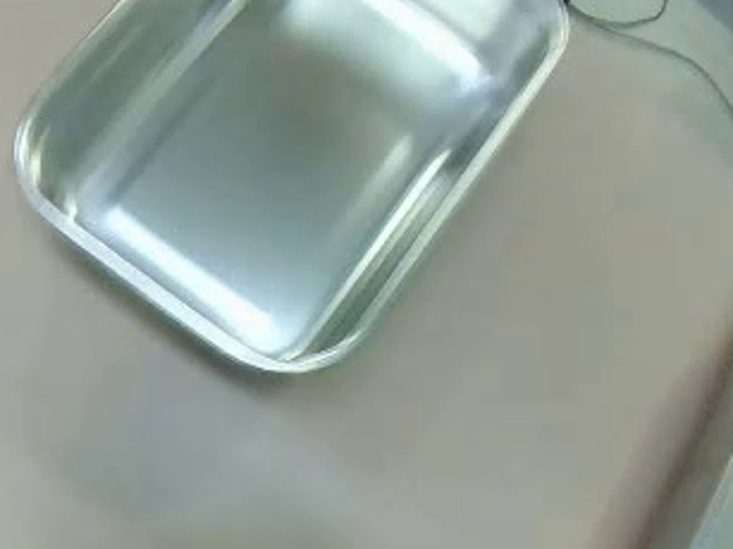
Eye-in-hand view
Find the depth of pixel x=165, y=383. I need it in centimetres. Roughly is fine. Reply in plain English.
Pixel x=165, y=383 is at a depth of 30 centimetres.
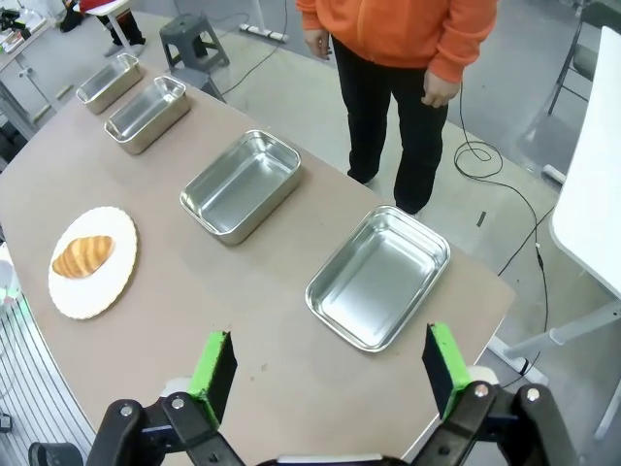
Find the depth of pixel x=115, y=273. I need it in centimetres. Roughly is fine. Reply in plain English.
Pixel x=115, y=273 is at a depth of 54 centimetres.
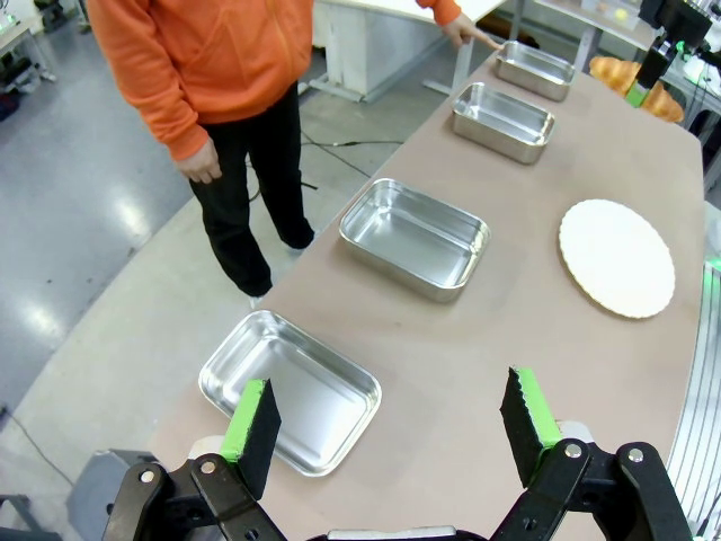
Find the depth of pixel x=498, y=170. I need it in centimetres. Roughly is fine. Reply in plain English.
Pixel x=498, y=170 is at a depth of 66 centimetres.
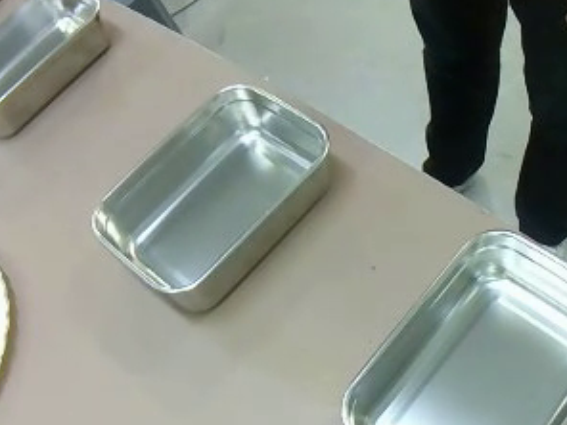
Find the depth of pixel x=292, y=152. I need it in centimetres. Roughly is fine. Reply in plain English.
Pixel x=292, y=152 is at a depth of 61 centimetres.
